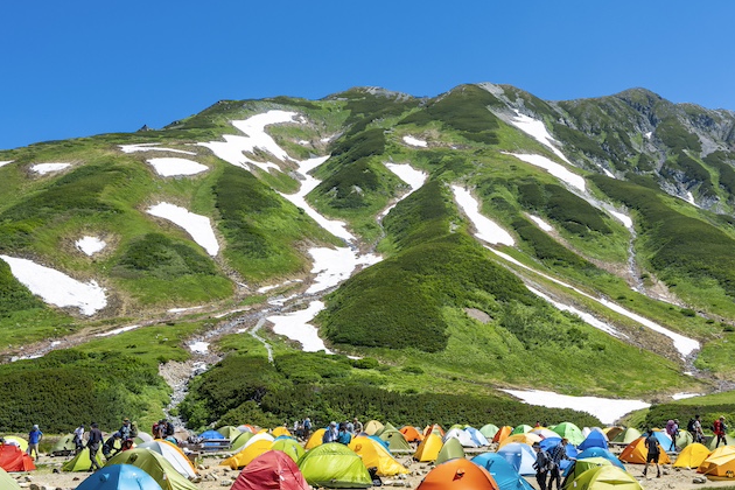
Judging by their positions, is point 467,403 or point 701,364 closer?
point 467,403

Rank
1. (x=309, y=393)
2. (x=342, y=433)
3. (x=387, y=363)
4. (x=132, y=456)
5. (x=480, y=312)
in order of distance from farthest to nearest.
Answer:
(x=480, y=312) > (x=387, y=363) > (x=309, y=393) > (x=342, y=433) > (x=132, y=456)

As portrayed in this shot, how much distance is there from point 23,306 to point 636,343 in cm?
6420

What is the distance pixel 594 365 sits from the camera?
2612 inches

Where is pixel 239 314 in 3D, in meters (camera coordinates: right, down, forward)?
(-13.33, 7.77, 76.50)

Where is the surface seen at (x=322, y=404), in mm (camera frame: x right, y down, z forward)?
(-2780, 11125, 47372)

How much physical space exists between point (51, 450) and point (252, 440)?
12.1 m

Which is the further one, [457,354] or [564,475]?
[457,354]

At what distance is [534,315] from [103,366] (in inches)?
1720

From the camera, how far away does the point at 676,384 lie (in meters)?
63.9

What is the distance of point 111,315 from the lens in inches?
2908

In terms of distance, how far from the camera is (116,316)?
7371cm

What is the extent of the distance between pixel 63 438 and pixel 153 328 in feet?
87.1

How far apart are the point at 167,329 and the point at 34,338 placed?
10.6 meters

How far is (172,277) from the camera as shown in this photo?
84.8 meters

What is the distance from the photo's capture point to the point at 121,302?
254 feet

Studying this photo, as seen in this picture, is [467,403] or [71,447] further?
[467,403]

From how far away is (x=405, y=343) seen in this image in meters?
65.8

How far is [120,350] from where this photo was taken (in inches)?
2313

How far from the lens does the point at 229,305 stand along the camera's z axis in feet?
266

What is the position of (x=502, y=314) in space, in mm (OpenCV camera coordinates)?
(15529, 8074, 74219)

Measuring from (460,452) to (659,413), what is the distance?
26450mm

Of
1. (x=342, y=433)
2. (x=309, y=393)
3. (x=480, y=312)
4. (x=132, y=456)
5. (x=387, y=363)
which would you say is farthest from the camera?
(x=480, y=312)
